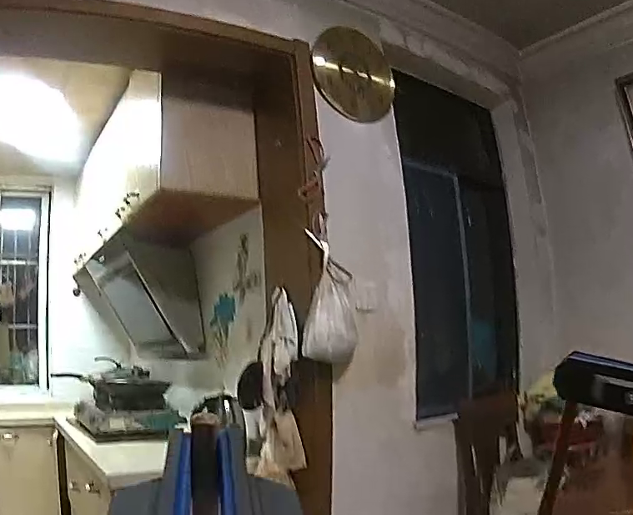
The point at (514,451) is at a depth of 179.1 cm.
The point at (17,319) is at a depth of 294.6 cm.
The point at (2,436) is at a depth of 224.9 cm.
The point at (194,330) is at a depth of 216.3 cm.
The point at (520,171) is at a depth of 234.8 cm.
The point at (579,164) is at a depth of 218.1 cm.
